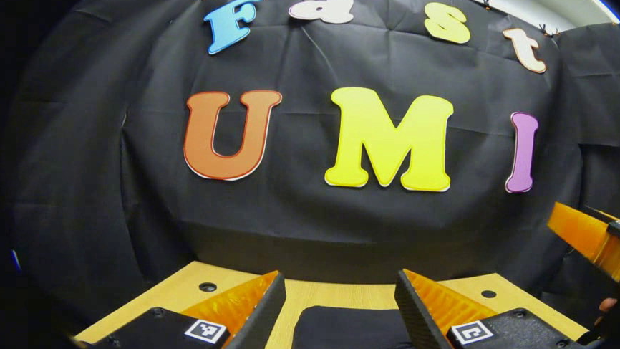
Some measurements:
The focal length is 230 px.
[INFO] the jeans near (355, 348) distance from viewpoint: 0.30 m
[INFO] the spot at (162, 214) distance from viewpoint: 0.61 m
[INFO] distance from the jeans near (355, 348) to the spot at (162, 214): 0.67 m
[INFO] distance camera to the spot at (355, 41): 0.56 m
